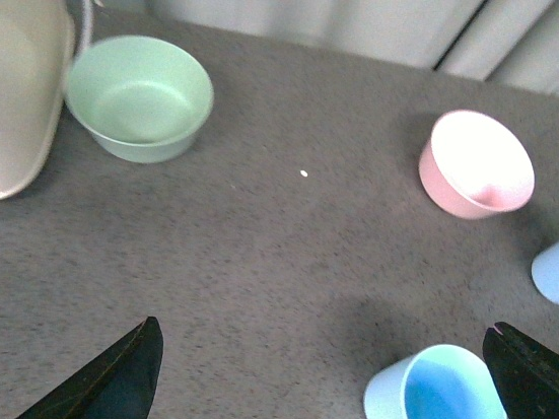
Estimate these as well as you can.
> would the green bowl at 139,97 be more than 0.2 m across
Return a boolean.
False
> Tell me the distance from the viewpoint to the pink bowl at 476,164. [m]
It's 0.444 m away.
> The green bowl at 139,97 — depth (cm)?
The depth is 38.3 cm.
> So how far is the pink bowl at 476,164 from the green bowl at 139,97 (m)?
About 0.359 m, straight-line.
